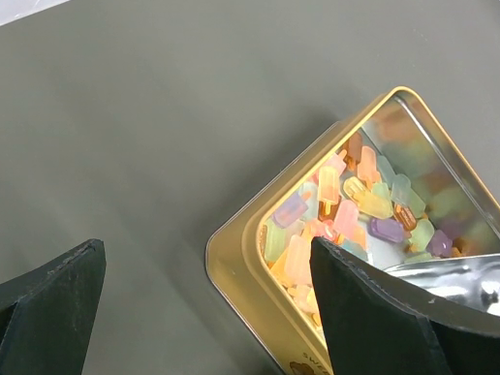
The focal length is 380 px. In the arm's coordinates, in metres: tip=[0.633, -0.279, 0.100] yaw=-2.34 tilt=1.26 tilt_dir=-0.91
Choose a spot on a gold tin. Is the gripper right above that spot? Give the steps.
Gold tin: pixel (399, 125)
Going straight down, the gripper lands at: (159, 273)
Gap right in the picture ≈ 0.166 m
Gap up in the picture ≈ 0.113 m
Picture right, in the arm's axes = (cos(yaw), sin(yaw)) = (cos(-2.34), sin(-2.34)) = (-0.696, -0.718)
Picture up, in the arm's axes = (-sin(yaw), cos(yaw)) = (0.718, -0.696)
Move = gap right × picture right + gap up × picture up = 0.166 × (-0.696, -0.718) + 0.113 × (0.718, -0.696) = (-0.034, -0.198) m
Goal = tip + move = (0.633, -0.279) + (-0.034, -0.198) = (0.599, -0.477) m
Length of the move = √((-0.034)² + (-0.198)²) = 0.201 m
Lined up (within 0.02 m)? 0.201 ≥ 0.02, so no
